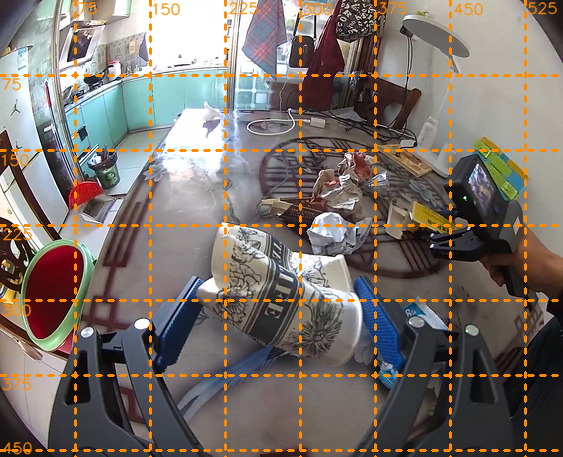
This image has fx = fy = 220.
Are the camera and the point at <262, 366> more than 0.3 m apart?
No.
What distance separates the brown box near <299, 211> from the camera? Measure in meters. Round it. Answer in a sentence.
I'd estimate 0.27 m.
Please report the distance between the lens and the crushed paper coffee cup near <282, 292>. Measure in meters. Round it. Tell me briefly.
Approximately 0.09 m.
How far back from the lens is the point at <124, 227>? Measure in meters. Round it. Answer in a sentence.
The depth is 0.25 m.
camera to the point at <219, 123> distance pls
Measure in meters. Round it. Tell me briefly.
Somewhere near 0.54 m.
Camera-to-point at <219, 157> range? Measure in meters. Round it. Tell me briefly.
0.41 m.
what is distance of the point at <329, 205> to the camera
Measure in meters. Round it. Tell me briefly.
0.28 m, roughly.
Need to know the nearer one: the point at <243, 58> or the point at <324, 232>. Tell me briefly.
Should be the point at <324, 232>.
